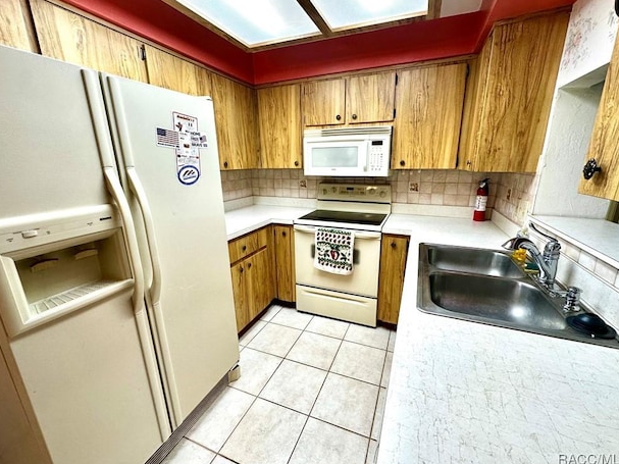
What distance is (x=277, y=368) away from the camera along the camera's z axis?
176cm

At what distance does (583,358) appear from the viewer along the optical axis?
0.66m

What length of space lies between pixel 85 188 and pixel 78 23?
0.96 metres

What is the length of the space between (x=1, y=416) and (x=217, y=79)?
2.11 m

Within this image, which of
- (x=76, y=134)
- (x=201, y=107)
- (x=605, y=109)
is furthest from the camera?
(x=201, y=107)

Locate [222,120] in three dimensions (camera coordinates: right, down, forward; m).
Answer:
(-0.69, -0.89, 2.05)

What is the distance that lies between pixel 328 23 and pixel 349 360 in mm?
2289

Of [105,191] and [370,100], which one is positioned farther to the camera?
[370,100]

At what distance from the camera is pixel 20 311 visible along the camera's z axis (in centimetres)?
71

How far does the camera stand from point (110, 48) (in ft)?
4.32

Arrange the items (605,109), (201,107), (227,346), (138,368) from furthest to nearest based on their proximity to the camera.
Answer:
(227,346) → (201,107) → (138,368) → (605,109)

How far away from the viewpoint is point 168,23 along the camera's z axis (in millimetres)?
1573

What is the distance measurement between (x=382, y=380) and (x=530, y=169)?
5.05 feet

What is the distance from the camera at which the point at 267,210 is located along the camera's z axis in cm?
261

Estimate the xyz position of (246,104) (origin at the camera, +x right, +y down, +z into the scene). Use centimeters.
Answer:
(-56, -114, 229)

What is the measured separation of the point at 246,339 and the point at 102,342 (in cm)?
126

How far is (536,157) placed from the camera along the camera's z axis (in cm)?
139

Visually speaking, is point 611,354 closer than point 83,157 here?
Yes

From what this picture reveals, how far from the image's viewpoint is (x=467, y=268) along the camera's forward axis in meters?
1.43

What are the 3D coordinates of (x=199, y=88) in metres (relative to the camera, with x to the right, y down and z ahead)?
(-0.78, -1.03, 1.84)

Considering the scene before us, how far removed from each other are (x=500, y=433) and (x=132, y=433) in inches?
49.7

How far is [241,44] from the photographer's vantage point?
6.37 ft

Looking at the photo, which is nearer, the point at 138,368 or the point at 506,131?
the point at 138,368
